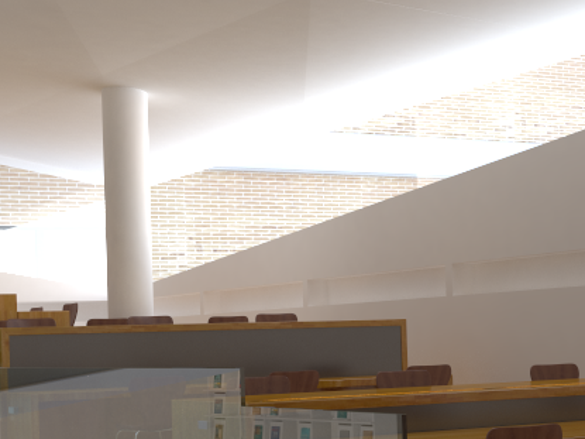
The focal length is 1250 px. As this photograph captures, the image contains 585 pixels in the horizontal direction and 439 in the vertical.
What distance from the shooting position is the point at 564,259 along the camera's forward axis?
9520 millimetres

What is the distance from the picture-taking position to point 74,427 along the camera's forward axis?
6.89m

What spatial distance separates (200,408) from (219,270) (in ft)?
26.0

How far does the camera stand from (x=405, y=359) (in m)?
9.49

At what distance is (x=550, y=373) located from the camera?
7.92 meters

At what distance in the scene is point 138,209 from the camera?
11530mm

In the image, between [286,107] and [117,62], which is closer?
[117,62]

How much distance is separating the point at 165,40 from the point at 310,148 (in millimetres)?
2810

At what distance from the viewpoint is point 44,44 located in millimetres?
10264

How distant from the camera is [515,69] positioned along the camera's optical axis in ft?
32.5

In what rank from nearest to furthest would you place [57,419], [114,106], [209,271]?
[57,419] → [114,106] → [209,271]

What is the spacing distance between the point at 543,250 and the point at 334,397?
12.6 ft

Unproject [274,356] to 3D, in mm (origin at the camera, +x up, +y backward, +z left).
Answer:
(-976, -8915, 130)

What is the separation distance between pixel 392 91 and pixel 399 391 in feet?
17.3

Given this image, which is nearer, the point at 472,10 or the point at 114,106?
the point at 472,10

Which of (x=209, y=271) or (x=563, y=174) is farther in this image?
(x=209, y=271)

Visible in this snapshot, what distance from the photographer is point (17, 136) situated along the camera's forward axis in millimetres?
14188

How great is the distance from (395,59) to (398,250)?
66.0 inches

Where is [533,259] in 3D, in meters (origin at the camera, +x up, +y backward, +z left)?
(-0.31, -9.80, -1.83)

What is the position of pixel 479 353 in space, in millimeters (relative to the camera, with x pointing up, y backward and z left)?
(-1057, -9954, -1466)

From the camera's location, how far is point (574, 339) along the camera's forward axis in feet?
29.8

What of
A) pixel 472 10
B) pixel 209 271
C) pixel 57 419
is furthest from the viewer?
pixel 209 271

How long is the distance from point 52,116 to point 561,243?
19.6 feet
